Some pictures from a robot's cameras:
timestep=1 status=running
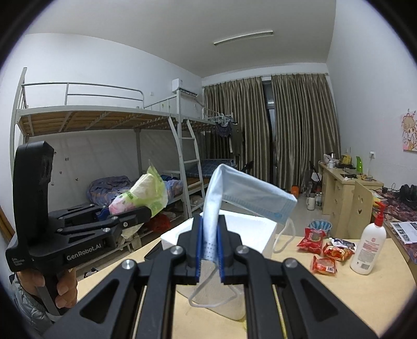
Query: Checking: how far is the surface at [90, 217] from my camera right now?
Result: Around 0.5 feet.
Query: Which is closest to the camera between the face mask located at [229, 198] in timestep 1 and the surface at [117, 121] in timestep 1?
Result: Pretty sure it's the face mask located at [229, 198] in timestep 1.
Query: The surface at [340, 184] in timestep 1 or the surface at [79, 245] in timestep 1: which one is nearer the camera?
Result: The surface at [79, 245] in timestep 1 is closer.
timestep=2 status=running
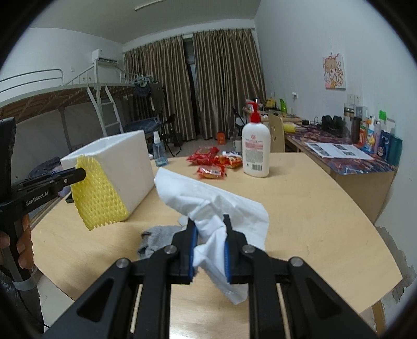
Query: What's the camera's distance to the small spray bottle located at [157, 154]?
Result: About 1.8 feet.
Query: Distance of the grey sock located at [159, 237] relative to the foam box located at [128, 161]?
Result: Just about 0.6 feet.
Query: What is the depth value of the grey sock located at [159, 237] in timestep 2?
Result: About 0.8 feet.
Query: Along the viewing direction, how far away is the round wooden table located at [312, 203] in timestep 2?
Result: Depth: 1.0 feet.
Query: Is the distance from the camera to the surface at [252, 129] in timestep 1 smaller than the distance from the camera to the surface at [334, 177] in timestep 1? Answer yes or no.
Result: no
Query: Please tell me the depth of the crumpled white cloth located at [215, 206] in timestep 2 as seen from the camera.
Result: About 0.4 feet.
